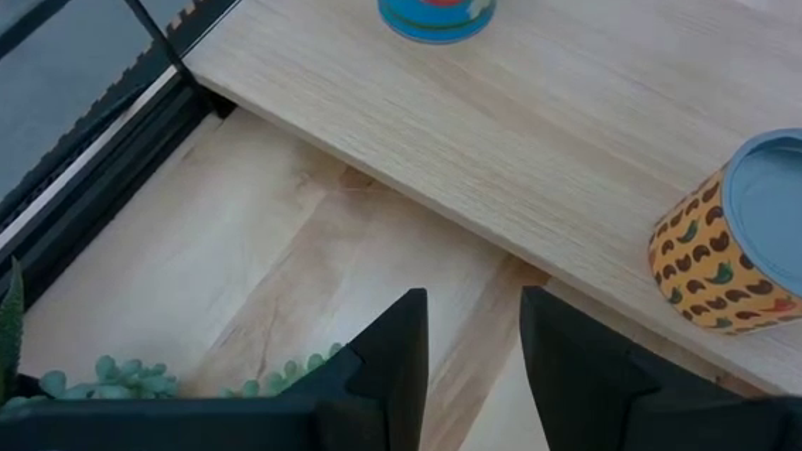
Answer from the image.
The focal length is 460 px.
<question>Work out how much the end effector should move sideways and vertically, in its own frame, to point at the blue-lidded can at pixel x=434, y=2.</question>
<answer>Left 0.9 centimeters and up 8.3 centimeters.</answer>
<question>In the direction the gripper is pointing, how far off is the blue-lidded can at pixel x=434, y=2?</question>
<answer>Approx. 15.2 centimeters.</answer>
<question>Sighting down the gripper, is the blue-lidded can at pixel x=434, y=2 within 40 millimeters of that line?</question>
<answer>no</answer>
